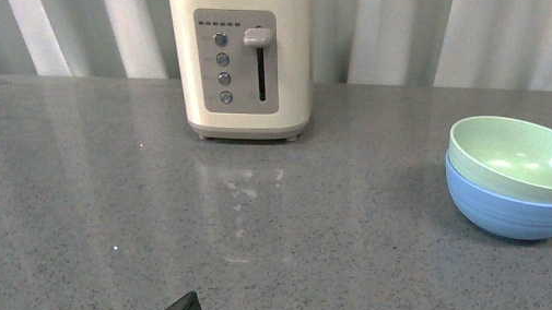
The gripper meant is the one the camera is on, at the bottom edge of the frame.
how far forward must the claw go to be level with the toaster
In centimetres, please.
roughly 41.3 cm

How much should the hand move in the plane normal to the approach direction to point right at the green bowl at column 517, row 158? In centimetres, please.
right 17.4 cm and down 10.0 cm

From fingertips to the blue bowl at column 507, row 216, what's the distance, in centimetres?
roughly 27.9 cm

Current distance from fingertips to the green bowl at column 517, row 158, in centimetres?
roughly 39.1 cm

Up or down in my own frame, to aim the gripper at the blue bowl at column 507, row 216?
down

